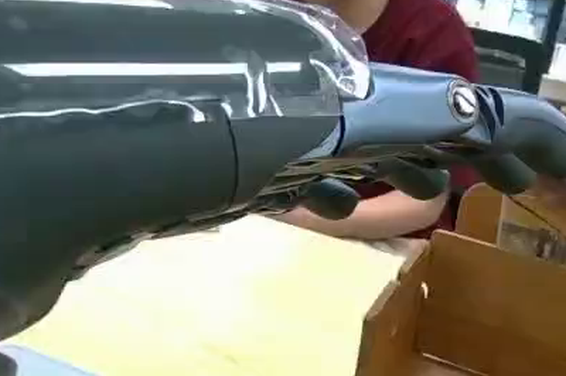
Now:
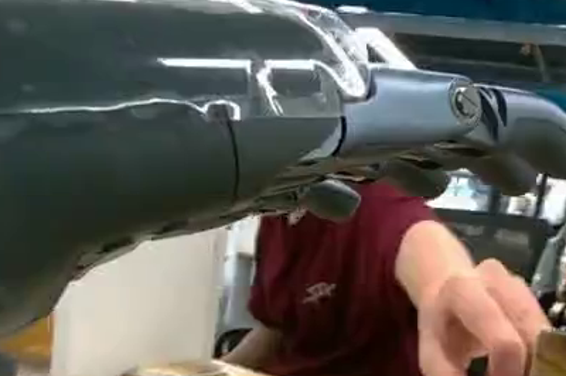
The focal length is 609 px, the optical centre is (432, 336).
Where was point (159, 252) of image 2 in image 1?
hidden
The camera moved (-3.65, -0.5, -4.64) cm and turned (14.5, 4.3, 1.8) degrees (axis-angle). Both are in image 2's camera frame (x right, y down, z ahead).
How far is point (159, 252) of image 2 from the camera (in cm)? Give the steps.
Same point in image 1: hidden, so can't triangulate
Depth by eye ≈ 60.8 cm
